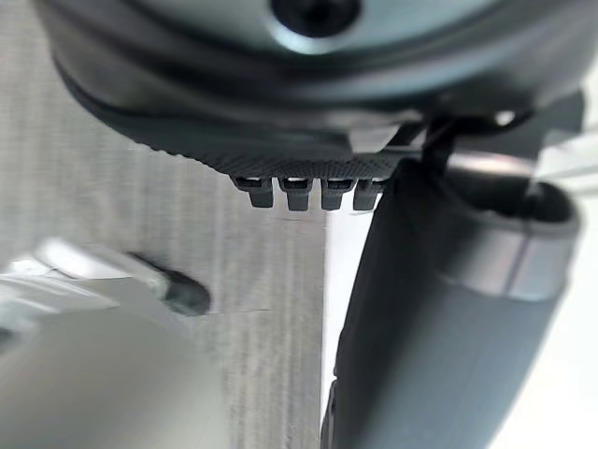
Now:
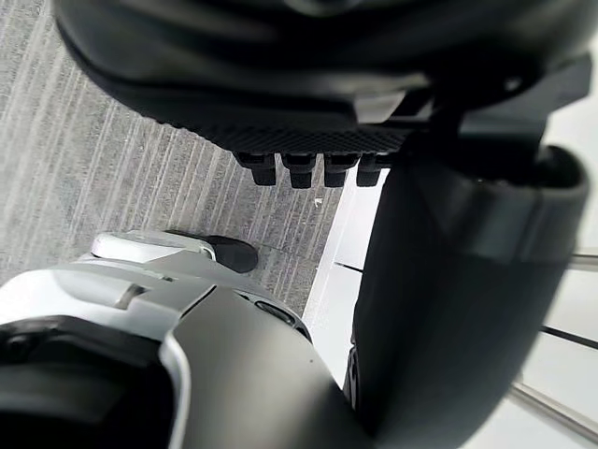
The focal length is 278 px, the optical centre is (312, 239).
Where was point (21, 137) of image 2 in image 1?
[11, 162]
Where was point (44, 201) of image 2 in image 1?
[60, 226]
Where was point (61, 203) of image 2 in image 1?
[80, 223]
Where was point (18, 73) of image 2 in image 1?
out of view
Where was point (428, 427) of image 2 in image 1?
out of view
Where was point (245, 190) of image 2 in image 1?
hidden
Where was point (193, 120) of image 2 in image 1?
on the gripper
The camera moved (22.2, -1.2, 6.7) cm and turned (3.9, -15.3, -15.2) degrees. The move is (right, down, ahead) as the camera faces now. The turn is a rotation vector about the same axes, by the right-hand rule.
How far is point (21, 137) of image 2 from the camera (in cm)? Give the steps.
Same point in image 1: (11, 162)
Lens distortion: too large to triangulate
Estimated depth: about 50.1 cm
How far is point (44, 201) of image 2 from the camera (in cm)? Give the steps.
Same point in image 1: (60, 226)
Lens distortion: small
Without the rotation = (60, 226) rotated by (-3.9, 15.3, 15.2) degrees = (179, 200)
Parallax in x = 179 - 44 = 135 px
Pixels from centre = 179 - 312 = -133 px
Depth = (focal length * move right - pixels from centre * move ahead) / parallax = (278 * 22.2 - (-133) * 6.7) / 135 = (6171.6 - (-891.1)) / 135 = 7062.7 / 135 = 52.3 cm
